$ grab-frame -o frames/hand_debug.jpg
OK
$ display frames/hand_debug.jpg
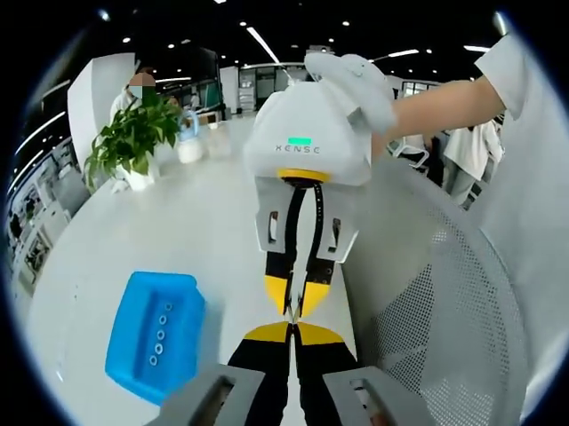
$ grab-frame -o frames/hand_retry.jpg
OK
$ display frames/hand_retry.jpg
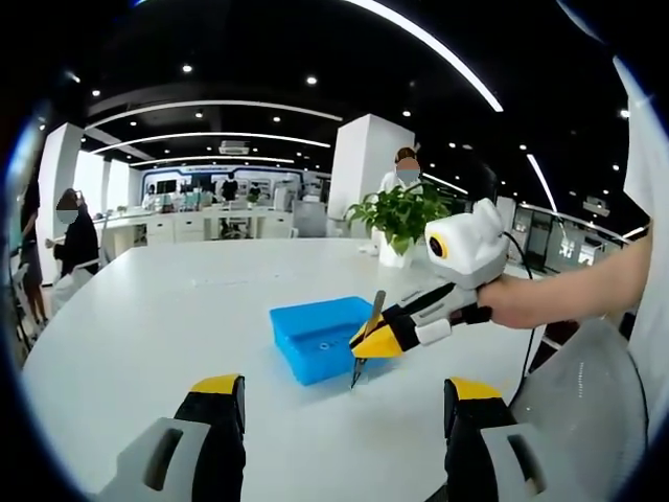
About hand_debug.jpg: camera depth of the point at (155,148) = 0.439 m
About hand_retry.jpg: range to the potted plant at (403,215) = 0.698 m
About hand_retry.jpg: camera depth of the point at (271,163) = 4.632 m
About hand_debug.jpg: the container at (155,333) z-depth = 0.182 m
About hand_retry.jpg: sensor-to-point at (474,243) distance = 0.175 m
